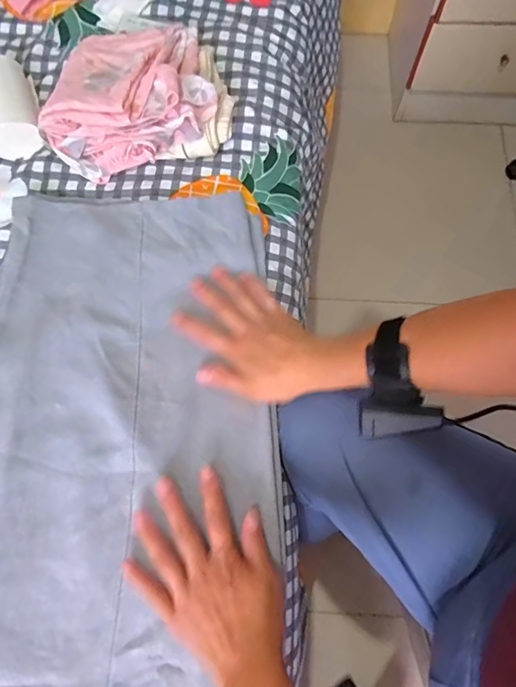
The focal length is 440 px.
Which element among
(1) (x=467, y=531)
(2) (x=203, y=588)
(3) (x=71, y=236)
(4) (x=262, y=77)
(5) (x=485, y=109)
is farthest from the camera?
(5) (x=485, y=109)

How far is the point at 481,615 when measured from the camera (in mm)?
357

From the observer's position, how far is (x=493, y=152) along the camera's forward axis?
1097mm

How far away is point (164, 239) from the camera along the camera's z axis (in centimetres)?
47.8

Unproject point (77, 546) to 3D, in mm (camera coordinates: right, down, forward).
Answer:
(-162, 182, 390)

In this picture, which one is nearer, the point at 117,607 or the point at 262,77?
the point at 117,607

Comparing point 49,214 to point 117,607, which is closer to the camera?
point 117,607

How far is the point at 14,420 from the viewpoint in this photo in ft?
1.356

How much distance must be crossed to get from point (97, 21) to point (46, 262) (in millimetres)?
370

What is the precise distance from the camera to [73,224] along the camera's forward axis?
48.6 centimetres

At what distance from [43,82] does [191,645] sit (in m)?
0.664

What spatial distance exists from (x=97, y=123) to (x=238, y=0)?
1.009 feet

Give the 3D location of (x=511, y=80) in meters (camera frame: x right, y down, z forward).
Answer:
(0.546, -0.567, 0.939)

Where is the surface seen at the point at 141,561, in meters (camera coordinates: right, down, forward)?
(-0.101, 0.188, 0.375)

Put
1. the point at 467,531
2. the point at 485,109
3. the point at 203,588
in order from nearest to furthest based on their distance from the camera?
the point at 203,588 < the point at 467,531 < the point at 485,109

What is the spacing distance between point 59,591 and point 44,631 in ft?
0.103

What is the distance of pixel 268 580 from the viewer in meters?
0.367

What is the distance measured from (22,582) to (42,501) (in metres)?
0.067

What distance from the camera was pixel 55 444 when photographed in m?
0.414

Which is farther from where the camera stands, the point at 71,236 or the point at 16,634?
the point at 71,236

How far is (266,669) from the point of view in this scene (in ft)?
1.042

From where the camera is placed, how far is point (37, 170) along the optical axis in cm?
52.0

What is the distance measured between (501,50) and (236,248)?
0.794 meters
